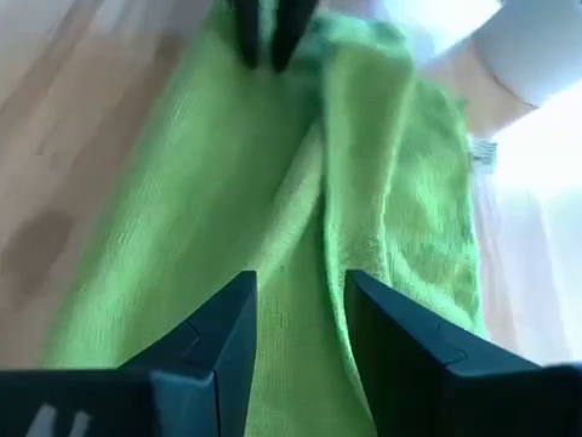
Projected onto the approach axis, the distance from the fingertips to the lime green towel near x=294, y=181 comes to 8.8 cm.
For the arm to point straight at the lime green towel near x=294, y=181, its up/down shift in the gripper's own frame is 0.7 cm up.
